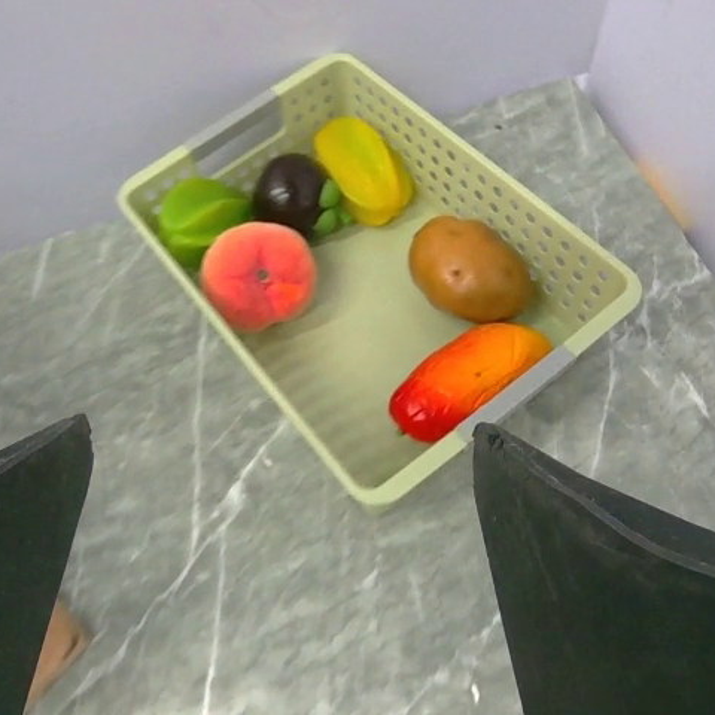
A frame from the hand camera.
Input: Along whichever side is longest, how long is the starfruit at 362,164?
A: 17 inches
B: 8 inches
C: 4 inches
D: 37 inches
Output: C
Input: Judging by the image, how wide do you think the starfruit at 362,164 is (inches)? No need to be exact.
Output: 2 inches
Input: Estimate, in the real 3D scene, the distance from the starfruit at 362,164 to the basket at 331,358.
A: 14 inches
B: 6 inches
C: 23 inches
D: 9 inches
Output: B
